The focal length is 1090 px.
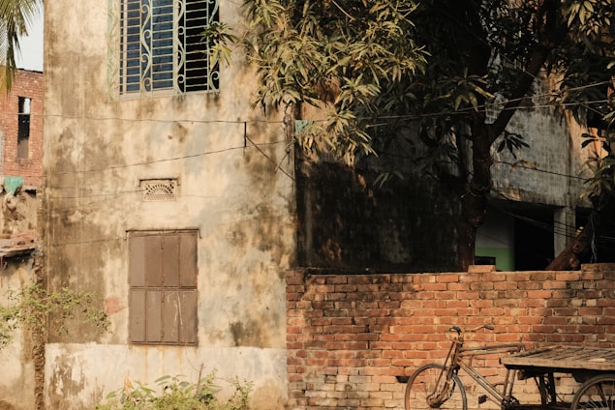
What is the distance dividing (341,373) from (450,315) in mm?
1376

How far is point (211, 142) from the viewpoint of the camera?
12470mm

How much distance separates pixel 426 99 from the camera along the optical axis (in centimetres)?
1135

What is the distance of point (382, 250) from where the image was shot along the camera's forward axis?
13385 millimetres

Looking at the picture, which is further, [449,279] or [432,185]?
[432,185]

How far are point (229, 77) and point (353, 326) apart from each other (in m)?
3.19

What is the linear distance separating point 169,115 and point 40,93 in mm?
25691

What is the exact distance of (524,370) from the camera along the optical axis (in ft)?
29.5

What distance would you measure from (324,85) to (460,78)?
1.52m

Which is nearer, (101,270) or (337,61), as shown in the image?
(337,61)

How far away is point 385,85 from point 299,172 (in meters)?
1.39

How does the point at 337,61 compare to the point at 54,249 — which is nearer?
the point at 337,61

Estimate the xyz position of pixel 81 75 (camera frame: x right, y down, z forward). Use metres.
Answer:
(-2.77, -1.59, 13.32)

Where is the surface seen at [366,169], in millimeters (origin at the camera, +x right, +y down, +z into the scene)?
(712, -427, 13124)

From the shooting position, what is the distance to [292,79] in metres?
10.8

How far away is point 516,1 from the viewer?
1379 centimetres

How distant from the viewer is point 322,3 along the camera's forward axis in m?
10.9

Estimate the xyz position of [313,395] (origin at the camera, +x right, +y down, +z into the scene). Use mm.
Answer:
(62, 2036, 11650)

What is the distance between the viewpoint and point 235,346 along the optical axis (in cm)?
1222

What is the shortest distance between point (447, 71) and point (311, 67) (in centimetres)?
160

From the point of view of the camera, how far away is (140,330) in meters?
12.7
